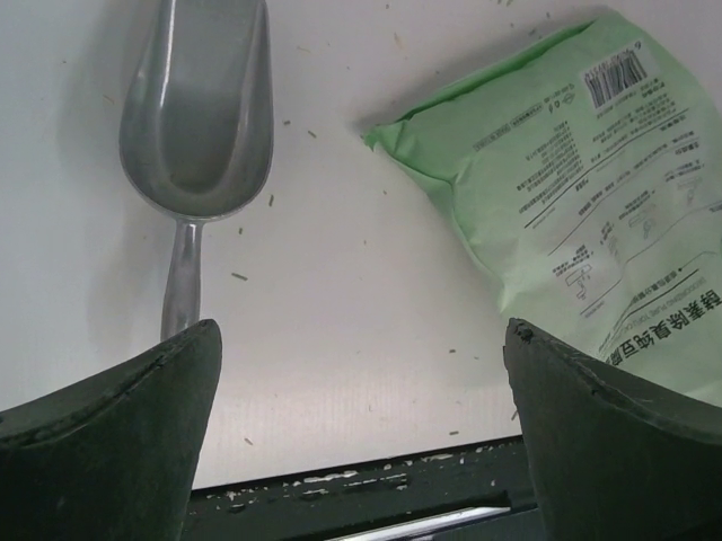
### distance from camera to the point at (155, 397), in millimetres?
Its depth is about 102 mm.

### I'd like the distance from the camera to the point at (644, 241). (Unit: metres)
The depth is 0.349 m.

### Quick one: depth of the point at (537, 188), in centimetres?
The camera is 31.6 cm from the point at (537, 188).

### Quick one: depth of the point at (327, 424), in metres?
Close to 0.343 m.

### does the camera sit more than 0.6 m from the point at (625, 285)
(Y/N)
N.

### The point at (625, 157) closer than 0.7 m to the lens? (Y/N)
Y.

